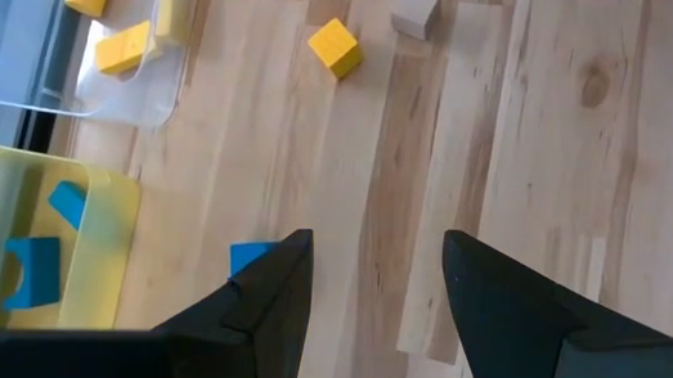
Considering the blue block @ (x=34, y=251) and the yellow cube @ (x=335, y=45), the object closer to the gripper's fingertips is the yellow cube.
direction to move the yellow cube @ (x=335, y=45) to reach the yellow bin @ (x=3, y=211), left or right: left
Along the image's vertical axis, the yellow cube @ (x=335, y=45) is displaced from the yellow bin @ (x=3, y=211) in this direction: up.
